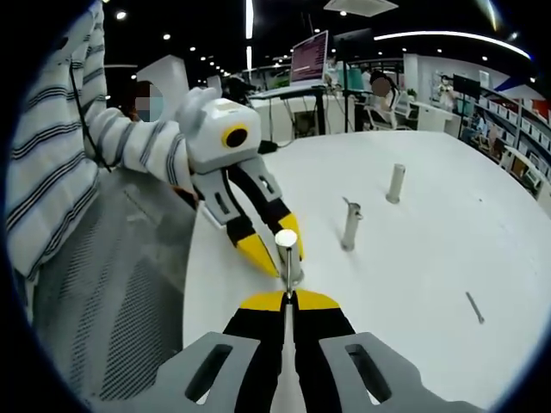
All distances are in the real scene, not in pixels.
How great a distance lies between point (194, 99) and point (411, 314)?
298mm

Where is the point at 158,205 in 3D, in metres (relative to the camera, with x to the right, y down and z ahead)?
(-0.201, -0.008, 0.243)

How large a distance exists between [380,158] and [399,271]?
1.060 feet

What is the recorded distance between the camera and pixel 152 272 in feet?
0.60

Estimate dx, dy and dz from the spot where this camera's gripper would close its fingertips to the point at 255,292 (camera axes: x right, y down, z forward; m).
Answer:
(-0.036, 0.028, 0.057)

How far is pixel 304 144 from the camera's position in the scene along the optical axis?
1.698ft

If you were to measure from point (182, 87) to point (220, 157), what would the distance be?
15.991 feet

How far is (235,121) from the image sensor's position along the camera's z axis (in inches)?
5.53

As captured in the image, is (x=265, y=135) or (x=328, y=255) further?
(x=265, y=135)

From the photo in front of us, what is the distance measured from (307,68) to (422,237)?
76.2 cm

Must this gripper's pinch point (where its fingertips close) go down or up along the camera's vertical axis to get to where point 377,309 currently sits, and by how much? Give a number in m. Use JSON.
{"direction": "down", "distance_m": 0.038}

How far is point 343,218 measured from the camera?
0.26 m

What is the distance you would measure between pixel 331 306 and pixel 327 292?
98mm

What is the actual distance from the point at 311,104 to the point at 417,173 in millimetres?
1746

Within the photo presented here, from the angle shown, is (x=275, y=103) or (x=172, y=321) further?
(x=275, y=103)

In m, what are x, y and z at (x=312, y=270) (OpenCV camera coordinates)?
(0.032, 0.068, 0.197)

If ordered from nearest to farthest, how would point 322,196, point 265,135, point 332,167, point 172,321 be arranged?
point 172,321 < point 322,196 < point 332,167 < point 265,135

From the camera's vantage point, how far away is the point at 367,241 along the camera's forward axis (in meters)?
0.22

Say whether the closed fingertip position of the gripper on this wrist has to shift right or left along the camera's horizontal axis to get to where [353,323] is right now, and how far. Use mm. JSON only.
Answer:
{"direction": "right", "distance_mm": 62}

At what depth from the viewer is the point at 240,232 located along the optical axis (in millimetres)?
163

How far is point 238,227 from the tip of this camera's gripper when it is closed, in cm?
7.6

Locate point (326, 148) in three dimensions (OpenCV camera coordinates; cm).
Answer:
(11.8, -17.2, 47.9)

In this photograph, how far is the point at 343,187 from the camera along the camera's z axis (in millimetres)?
321

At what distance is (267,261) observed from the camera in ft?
0.53

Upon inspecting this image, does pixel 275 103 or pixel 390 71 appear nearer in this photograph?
pixel 275 103

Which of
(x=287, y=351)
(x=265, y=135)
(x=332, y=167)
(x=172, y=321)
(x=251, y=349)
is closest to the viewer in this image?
(x=251, y=349)

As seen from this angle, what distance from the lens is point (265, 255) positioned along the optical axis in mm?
163
